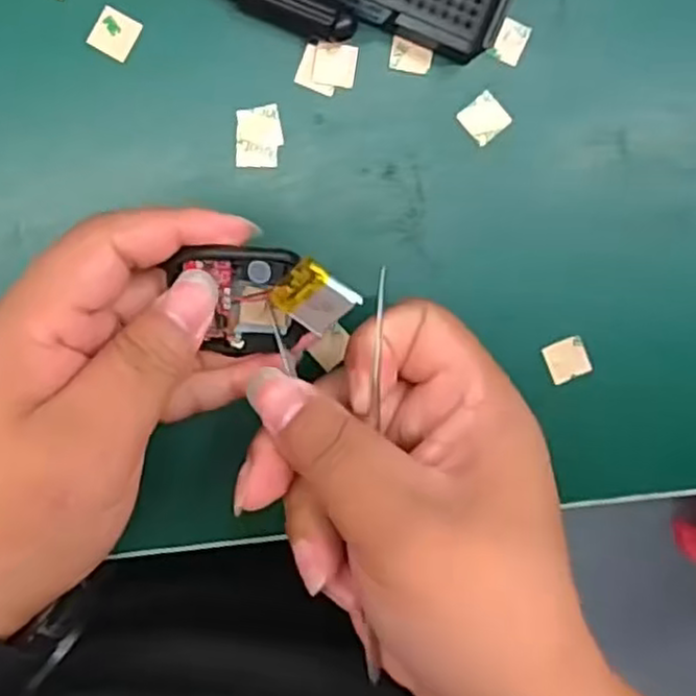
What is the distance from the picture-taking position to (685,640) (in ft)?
6.792

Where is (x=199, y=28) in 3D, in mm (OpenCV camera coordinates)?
(-54, -116, 256)

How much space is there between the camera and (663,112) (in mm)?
296

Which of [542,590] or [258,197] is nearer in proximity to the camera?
[542,590]

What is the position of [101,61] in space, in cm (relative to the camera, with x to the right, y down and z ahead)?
(-8.9, -10.4, 25.2)

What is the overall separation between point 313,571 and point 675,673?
217.1cm

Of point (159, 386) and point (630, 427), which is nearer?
point (159, 386)

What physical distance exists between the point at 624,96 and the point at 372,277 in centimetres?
11.5

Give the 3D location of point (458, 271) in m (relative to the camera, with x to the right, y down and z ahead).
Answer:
(0.039, -0.030, 0.292)

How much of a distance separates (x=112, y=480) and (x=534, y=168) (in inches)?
7.48

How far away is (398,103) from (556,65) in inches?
2.38

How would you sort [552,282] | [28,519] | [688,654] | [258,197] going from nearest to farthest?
[28,519] < [258,197] < [552,282] < [688,654]

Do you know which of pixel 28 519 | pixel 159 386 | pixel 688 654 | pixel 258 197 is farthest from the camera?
pixel 688 654

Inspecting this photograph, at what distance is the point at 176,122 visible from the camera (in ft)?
0.860

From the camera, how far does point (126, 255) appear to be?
0.693 ft

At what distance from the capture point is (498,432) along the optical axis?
0.234 meters

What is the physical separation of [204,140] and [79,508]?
5.46 inches

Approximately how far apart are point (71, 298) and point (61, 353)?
1.6 cm

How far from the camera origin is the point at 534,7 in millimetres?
282

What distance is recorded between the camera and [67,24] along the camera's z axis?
24.7 centimetres

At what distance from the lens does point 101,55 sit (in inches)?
9.91

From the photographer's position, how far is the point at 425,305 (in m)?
0.248

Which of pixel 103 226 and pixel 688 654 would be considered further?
pixel 688 654
